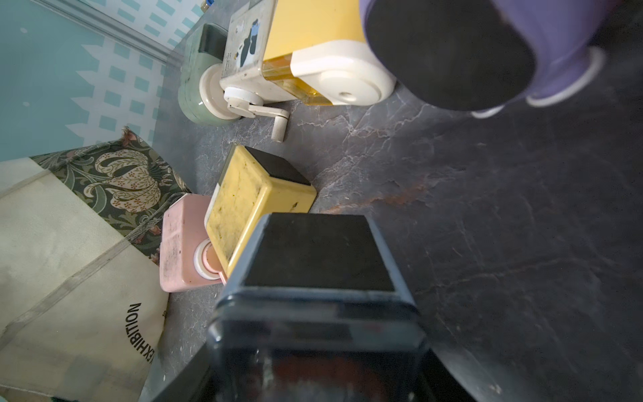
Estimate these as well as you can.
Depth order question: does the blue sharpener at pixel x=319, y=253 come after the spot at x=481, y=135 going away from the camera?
no

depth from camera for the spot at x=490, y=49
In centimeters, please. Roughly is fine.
about 7 centimeters

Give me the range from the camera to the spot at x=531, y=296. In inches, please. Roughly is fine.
about 3 inches

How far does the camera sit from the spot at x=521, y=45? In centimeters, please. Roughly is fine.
about 6 centimeters

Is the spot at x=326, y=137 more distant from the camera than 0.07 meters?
yes

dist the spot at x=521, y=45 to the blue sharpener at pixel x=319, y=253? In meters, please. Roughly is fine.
about 0.08 meters

